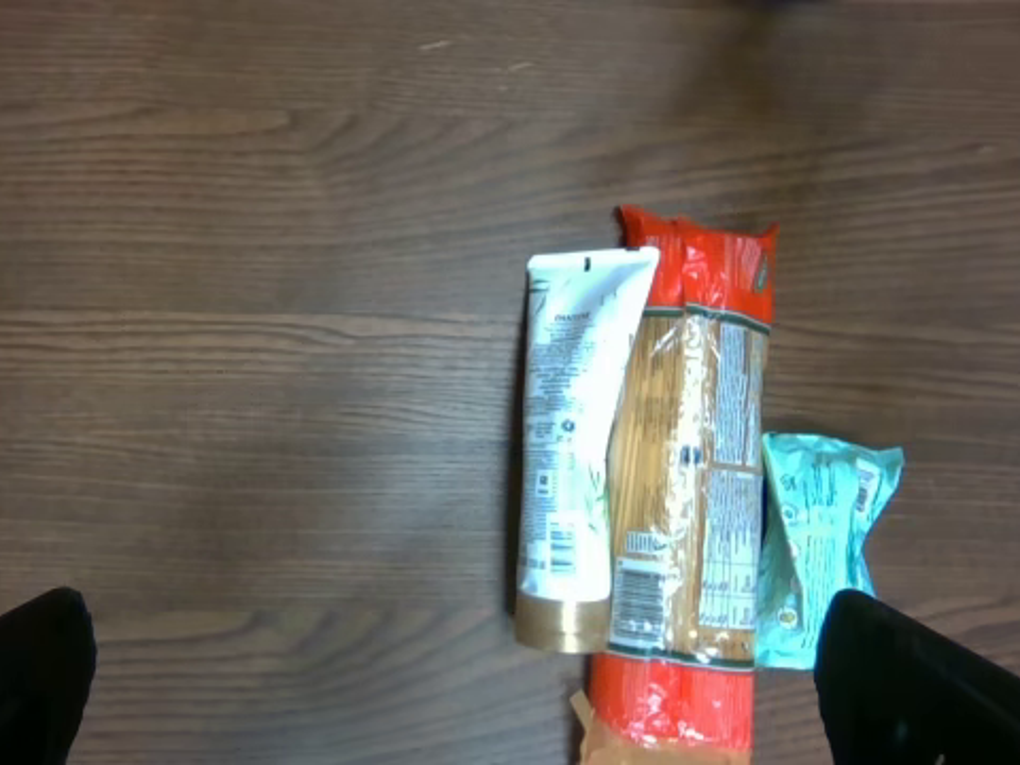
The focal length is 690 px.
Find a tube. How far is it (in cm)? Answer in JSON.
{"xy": [589, 285], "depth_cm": 37.3}
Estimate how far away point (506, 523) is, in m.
0.386
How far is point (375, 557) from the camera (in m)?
0.378
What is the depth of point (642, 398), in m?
0.368
